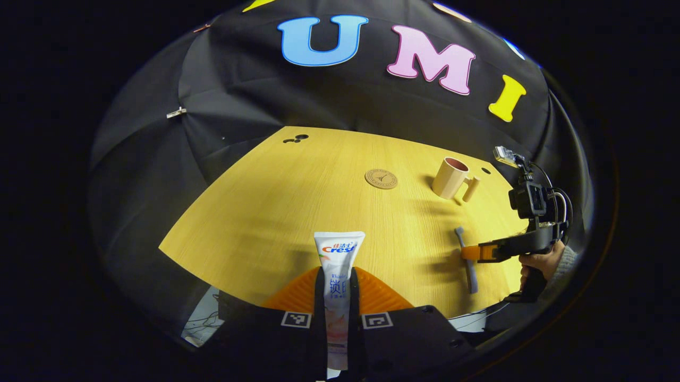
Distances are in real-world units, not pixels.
distance between the spot at pixel (365, 205) and the spot at pixel (326, 196):
9.1 centimeters.
foreground pick, the spot at pixel (346, 209) vs the spot at pixel (319, 313):
The spot at pixel (319, 313).
the spot at pixel (406, 103) vs the spot at pixel (380, 222) nearer:
The spot at pixel (380, 222).
the spot at pixel (365, 205) camera range:
37.7 centimeters.
